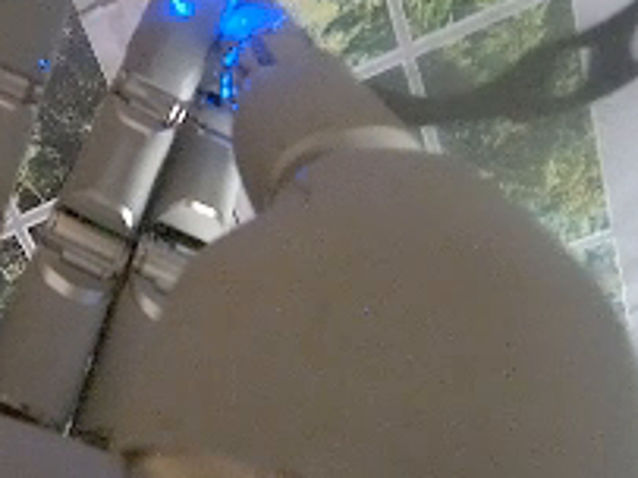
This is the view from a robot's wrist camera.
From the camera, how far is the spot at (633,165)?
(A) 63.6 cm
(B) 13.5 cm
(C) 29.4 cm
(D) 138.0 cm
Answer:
A
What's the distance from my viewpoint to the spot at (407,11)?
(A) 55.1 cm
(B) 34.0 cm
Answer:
A
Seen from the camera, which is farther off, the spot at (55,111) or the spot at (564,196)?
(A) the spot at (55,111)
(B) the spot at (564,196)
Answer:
B
